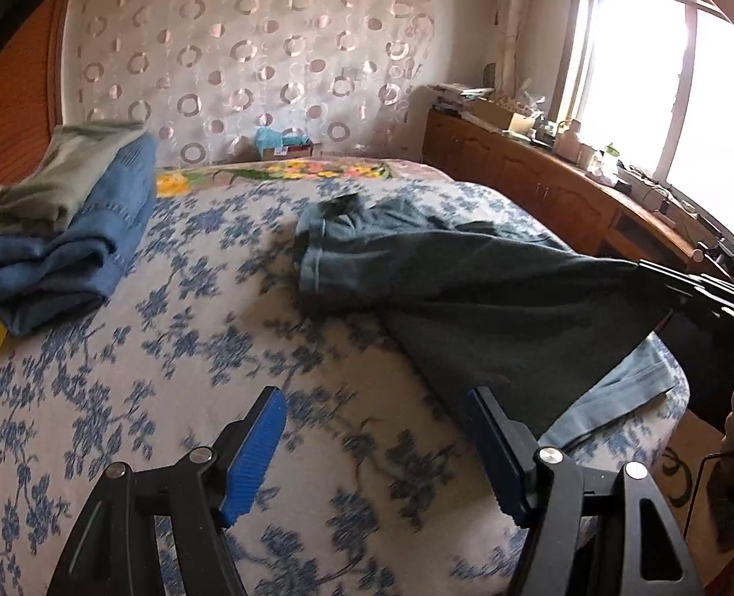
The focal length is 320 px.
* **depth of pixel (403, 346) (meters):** 0.2
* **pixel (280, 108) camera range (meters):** 1.6
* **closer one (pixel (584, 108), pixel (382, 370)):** pixel (382, 370)
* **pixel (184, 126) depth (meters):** 1.4
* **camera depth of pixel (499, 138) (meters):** 1.4
